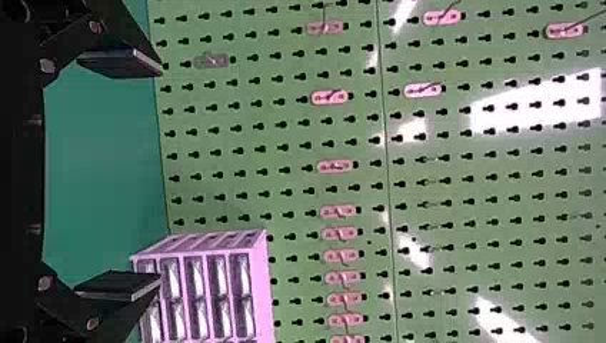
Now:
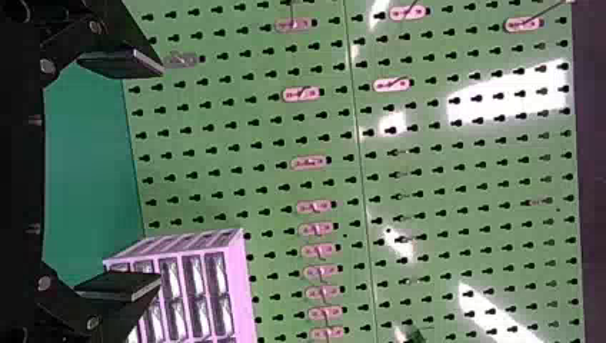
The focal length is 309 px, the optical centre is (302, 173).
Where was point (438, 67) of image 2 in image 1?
[471, 74]
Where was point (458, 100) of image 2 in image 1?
[492, 108]
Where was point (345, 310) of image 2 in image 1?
[366, 319]
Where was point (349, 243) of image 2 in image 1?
[373, 250]
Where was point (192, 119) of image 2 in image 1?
[220, 119]
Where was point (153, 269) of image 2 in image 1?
[178, 267]
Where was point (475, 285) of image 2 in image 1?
[503, 300]
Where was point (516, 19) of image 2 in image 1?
[558, 25]
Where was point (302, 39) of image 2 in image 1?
[333, 42]
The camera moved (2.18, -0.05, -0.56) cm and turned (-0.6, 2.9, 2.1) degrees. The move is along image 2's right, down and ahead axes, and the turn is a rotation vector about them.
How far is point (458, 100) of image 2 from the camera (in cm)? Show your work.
In image 1: (492, 108)
Lens distortion: small
Without the rotation = (492, 108) rotated by (0.6, -2.9, -2.1) degrees = (469, 100)
Disparity in x = 469 − 458 = 11 px
Pixels from centre = 469 − 302 = 167 px
Depth = (focal length × move right − pixels from centre × move ahead) ÷ disparity = (309 × 2.18 − 167 × (-0.56)) ÷ 11 = (673.62 − (-93.52)) ÷ 11 = 767.14 ÷ 11 = 69.7 cm
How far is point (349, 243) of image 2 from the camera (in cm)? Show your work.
In image 1: (373, 250)
Lens distortion: small
Without the rotation = (373, 250) rotated by (0.6, -2.9, -2.1) degrees = (359, 243)
Disparity in x = 359 − 349 = 10 px
Pixels from centre = 359 − 302 = 57 px
Depth = (focal length × move right − pixels from centre × move ahead) ÷ disparity = (309 × 2.18 − 57 × (-0.56)) ÷ 10 = (673.62 − (-31.92)) ÷ 10 = 705.54 ÷ 10 = 70.6 cm
